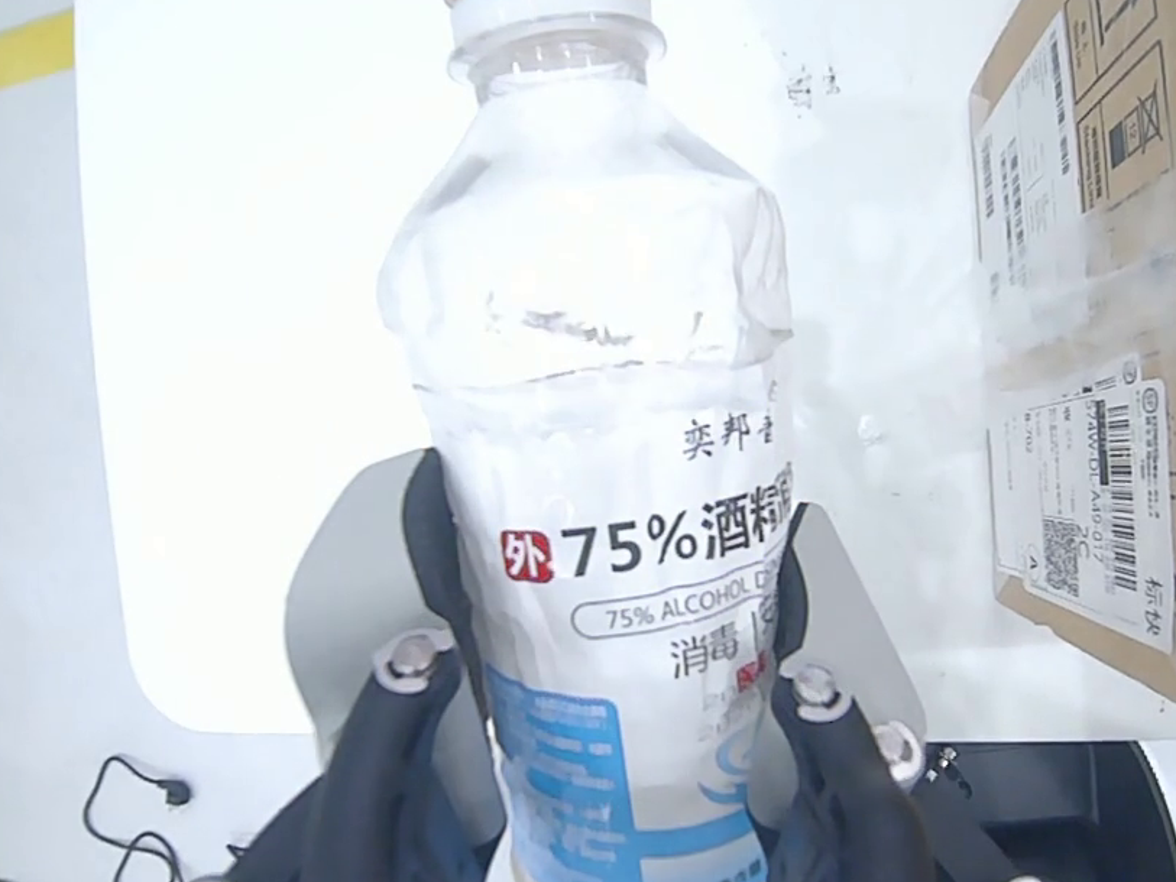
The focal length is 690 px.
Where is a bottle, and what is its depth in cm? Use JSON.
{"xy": [583, 292], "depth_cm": 8.8}
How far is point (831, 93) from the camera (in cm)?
31.5
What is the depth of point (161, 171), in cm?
37.4
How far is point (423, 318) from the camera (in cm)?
9.5
